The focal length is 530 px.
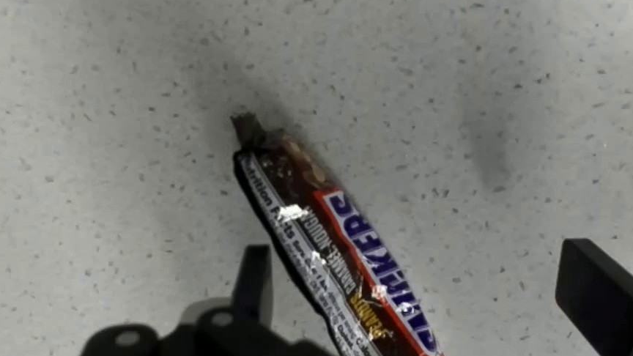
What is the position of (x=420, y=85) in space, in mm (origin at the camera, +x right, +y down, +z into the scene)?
(37, -33, 192)

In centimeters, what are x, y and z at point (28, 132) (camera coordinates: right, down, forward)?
(-12.4, -1.9, 23.2)

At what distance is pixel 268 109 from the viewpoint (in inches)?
8.11

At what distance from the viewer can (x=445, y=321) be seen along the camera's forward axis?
0.211 m

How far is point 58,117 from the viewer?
0.227m

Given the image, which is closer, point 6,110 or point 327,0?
point 327,0

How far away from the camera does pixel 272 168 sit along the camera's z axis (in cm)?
18.0

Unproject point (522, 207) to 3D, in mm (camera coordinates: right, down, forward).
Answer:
(75, 11, 194)

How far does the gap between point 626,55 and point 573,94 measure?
0.019m

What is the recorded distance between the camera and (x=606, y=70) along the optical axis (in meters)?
0.178

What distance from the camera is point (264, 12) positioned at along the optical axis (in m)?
0.198

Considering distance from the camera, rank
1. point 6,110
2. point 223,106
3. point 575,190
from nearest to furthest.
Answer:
point 575,190, point 223,106, point 6,110

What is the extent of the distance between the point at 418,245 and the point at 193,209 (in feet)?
0.307

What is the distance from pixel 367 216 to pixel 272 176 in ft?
0.154

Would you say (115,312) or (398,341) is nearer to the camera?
(398,341)

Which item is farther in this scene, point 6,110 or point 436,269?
point 6,110

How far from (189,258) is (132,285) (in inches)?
1.29

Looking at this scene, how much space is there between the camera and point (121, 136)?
0.223 metres

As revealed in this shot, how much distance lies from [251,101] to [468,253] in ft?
0.331

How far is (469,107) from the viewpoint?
0.190 metres

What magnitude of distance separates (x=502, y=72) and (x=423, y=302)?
9.2 centimetres

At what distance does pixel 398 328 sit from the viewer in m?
0.197

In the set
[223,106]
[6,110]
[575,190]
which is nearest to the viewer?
[575,190]
